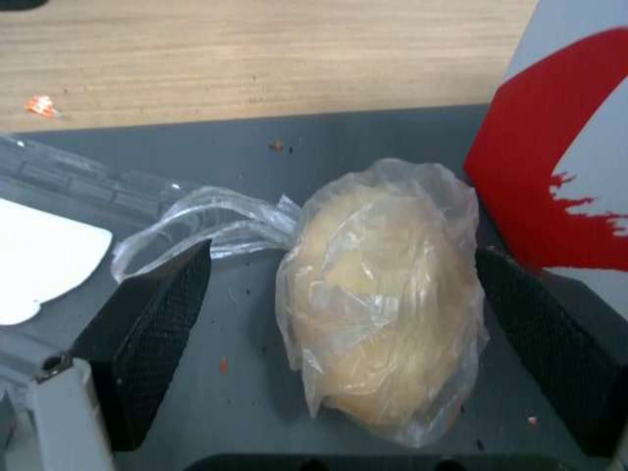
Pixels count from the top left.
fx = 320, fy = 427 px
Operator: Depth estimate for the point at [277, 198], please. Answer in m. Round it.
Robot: 0.19 meters from the camera.
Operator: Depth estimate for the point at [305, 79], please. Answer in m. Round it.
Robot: 0.27 meters from the camera.
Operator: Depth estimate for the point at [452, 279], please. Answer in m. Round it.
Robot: 0.11 meters from the camera.
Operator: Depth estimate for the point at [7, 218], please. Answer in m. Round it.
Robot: 0.17 meters from the camera.
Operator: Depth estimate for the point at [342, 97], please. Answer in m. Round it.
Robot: 0.26 meters from the camera.
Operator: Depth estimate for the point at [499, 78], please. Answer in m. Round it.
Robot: 0.29 meters from the camera.
